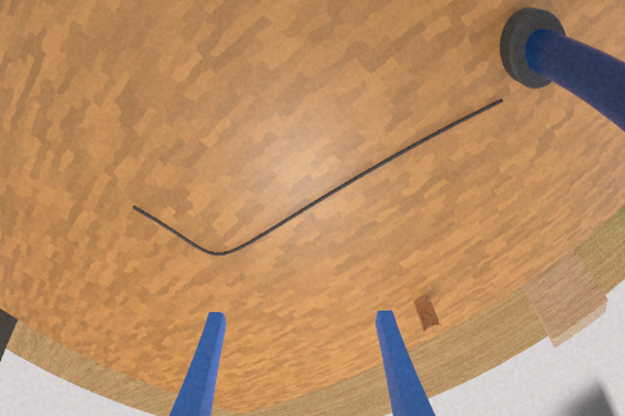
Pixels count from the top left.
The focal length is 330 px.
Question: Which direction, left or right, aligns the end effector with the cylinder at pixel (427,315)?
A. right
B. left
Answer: A. right

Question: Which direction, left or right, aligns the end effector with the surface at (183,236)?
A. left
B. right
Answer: A. left

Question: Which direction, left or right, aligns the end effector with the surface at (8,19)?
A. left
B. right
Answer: A. left

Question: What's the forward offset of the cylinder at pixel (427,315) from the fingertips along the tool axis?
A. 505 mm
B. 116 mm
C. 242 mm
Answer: C. 242 mm

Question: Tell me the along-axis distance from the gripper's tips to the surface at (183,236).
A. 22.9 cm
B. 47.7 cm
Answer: A. 22.9 cm

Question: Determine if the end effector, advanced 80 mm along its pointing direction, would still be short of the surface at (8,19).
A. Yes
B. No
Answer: A. Yes

